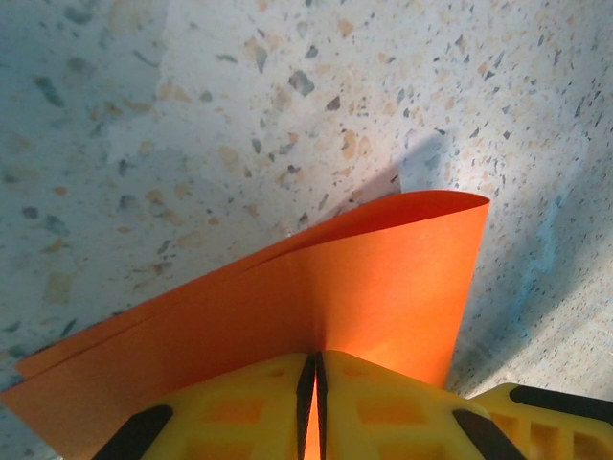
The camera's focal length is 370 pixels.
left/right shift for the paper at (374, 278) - Right: 1.4 cm.
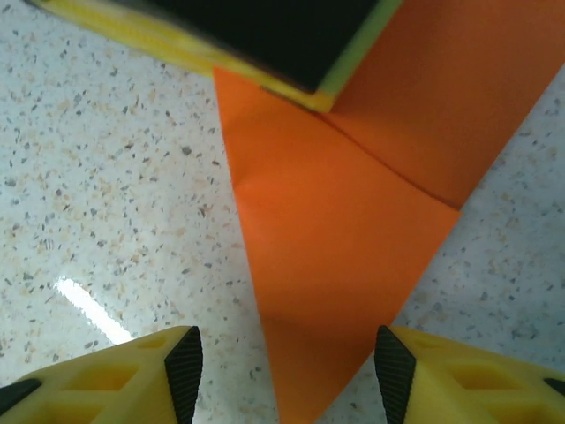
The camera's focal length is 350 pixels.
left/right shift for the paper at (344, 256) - Right: 1.9 cm.
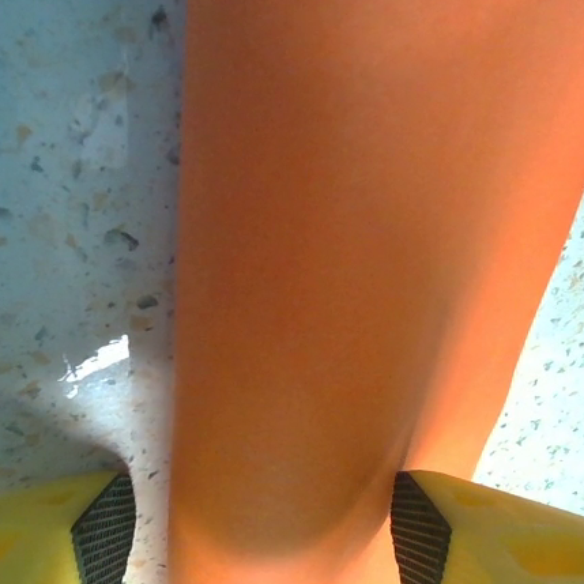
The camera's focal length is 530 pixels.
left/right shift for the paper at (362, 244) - Right: 1.5 cm.
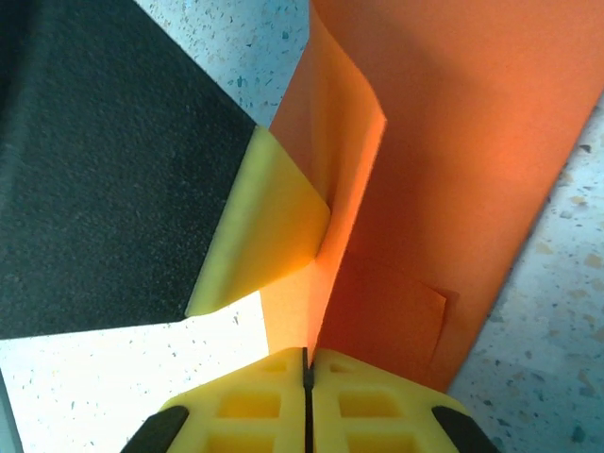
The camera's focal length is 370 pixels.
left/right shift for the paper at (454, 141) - Right: 3.8 cm.
